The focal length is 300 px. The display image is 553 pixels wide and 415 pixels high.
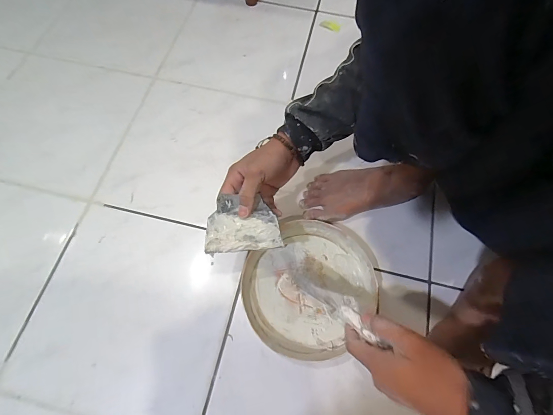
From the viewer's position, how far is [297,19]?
28.95 inches

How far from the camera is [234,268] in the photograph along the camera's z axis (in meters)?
0.499

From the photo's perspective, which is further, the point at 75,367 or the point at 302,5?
the point at 302,5

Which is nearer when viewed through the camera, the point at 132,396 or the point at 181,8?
the point at 132,396

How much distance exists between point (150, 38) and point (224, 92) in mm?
224

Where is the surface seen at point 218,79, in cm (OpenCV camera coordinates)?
(-12.5, -27.5, 65.5)

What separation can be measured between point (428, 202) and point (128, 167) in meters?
0.547

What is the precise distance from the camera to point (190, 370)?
0.443 meters

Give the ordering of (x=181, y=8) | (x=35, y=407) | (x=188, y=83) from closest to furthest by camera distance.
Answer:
(x=35, y=407), (x=188, y=83), (x=181, y=8)

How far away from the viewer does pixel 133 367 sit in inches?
17.33

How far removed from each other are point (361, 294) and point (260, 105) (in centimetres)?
42.0

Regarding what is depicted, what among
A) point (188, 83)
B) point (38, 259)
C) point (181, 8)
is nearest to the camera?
point (38, 259)

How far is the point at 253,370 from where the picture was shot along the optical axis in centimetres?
44.8

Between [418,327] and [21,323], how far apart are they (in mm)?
604

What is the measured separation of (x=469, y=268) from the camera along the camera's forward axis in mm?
499

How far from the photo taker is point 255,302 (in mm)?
473

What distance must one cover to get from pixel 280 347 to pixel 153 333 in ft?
0.632

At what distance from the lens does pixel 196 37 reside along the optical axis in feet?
2.297

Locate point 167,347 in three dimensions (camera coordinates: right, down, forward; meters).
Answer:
(-0.162, 0.209, 0.453)

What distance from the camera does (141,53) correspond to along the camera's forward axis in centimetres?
67.0

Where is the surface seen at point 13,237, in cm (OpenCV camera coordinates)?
(-44.6, 5.1, 51.4)

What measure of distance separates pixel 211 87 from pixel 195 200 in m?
0.263

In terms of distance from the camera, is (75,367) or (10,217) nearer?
(75,367)
